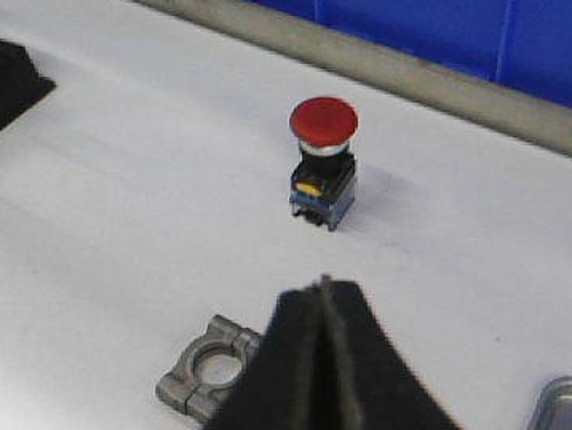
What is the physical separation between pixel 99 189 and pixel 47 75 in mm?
130

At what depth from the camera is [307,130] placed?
43.4 centimetres

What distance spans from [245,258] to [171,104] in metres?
0.15

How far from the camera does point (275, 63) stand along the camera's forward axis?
23.20 inches

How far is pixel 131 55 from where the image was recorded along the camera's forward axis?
1.977 feet

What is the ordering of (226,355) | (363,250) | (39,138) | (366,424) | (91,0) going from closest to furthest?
(366,424), (226,355), (363,250), (39,138), (91,0)

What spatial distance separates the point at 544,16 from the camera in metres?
0.45

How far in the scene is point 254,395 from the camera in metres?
0.09

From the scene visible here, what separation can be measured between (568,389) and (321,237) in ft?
0.52

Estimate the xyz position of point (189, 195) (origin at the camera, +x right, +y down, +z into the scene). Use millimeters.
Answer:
(-62, -12, 507)

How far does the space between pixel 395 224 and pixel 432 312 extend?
6.5cm

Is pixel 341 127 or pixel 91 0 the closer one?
pixel 341 127

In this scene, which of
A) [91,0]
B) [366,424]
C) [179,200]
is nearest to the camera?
[366,424]

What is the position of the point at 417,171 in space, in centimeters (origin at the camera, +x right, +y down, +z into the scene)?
(8.6, -2.8, 51.2)

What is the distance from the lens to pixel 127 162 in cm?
52.8

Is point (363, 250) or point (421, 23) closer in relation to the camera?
point (363, 250)

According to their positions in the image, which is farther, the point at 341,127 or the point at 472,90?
the point at 472,90

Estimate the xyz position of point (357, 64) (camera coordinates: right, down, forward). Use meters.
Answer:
(0.052, -0.109, 0.561)

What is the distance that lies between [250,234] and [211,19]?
213mm

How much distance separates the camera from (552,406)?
40.0cm

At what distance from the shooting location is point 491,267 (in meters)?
0.46

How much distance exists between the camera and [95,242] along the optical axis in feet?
1.59

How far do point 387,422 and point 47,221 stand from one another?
0.45 m
